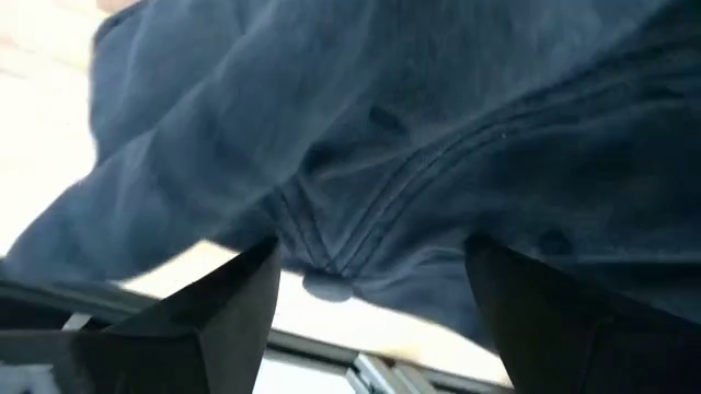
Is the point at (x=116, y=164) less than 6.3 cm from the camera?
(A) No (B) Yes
(A)
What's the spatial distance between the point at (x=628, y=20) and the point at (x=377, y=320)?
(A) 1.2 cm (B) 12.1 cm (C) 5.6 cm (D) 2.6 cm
(B)
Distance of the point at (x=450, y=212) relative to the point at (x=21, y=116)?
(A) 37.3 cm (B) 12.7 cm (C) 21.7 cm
(B)
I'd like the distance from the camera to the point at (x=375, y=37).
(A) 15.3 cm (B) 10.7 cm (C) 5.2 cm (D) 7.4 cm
(D)
